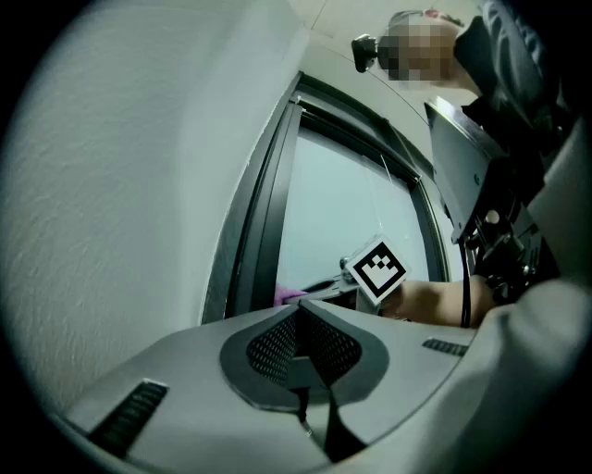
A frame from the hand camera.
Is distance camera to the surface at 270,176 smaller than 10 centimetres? no
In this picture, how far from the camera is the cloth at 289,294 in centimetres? 21.5 centimetres
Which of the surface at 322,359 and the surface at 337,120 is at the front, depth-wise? the surface at 322,359
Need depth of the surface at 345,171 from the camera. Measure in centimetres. 48.9 centimetres
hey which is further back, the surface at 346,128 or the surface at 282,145 the surface at 346,128
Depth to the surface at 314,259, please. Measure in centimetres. 32.6 centimetres
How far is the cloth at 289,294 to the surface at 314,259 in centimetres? 12.9 centimetres
